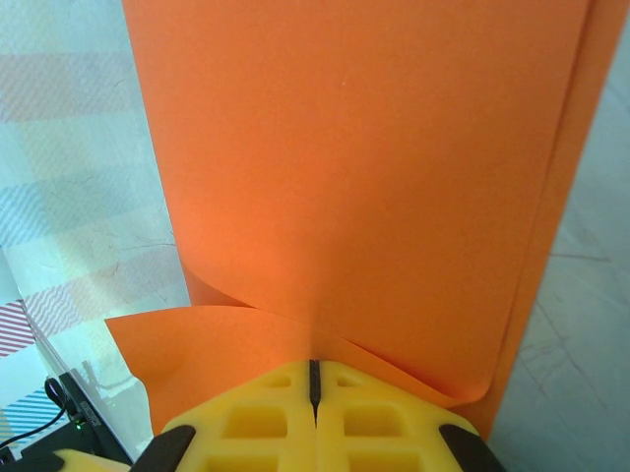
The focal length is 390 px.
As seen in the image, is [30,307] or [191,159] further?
[30,307]

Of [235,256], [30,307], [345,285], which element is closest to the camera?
[345,285]

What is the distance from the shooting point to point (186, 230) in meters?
0.111

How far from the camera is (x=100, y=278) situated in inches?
8.36

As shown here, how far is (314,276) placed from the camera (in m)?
0.081

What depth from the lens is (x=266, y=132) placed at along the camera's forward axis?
0.076 m

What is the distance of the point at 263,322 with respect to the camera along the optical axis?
0.097 meters

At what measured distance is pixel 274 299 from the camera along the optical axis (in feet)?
0.304

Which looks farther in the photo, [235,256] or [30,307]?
[30,307]

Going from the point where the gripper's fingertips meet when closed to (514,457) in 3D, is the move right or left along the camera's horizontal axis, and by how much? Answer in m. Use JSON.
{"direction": "right", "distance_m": 0.033}

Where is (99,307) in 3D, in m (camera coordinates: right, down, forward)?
(-0.130, 0.043, 0.237)

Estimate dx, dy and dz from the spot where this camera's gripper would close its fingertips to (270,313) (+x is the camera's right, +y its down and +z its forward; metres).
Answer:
(-0.011, -0.016, 0.002)

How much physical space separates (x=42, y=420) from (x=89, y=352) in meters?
0.490

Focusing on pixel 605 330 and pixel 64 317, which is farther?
pixel 64 317

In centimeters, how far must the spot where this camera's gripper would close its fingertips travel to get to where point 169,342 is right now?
4.7

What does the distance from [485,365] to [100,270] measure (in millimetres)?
202

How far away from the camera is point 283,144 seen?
7.4cm

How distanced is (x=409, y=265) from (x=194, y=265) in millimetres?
70

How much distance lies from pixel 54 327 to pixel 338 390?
0.450 metres

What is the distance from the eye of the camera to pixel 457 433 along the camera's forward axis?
0.059 meters

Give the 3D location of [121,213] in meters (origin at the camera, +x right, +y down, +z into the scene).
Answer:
(-0.076, -0.009, 0.155)

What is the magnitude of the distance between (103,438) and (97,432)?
1.1 centimetres

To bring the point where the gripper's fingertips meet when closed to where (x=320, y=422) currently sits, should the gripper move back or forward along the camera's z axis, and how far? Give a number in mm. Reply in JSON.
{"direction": "back", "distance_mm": 29}

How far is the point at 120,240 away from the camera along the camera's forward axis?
6.56 inches

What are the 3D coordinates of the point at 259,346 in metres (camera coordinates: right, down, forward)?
(-0.013, 0.029, 0.102)

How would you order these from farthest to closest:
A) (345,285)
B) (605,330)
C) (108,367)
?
(108,367)
(345,285)
(605,330)
